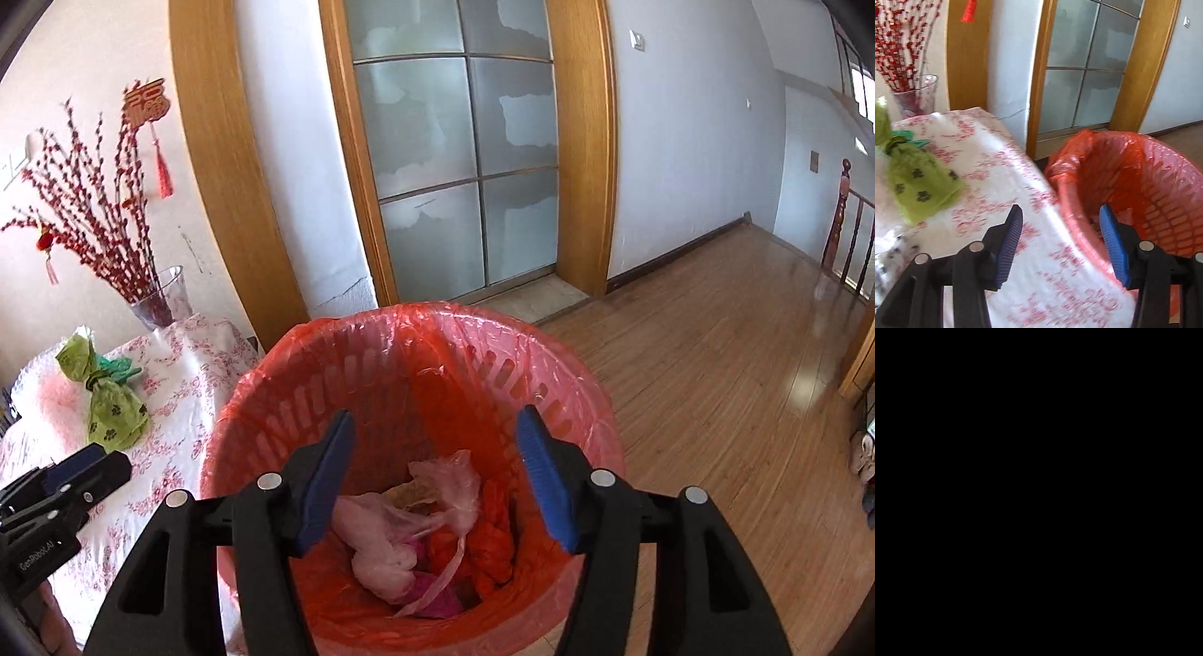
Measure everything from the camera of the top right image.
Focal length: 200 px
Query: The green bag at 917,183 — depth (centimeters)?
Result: About 19.3 cm from the camera.
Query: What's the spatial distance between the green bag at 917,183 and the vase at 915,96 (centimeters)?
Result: About 29.7 cm, straight-line.
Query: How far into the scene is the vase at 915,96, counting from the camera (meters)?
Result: Roughly 0.374 m from the viewpoint.
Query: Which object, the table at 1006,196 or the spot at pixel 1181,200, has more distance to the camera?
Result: My answer is the spot at pixel 1181,200.
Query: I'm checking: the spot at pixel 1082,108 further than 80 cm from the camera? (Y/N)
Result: Y.
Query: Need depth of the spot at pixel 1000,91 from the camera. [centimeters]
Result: It's about 78.2 cm away.
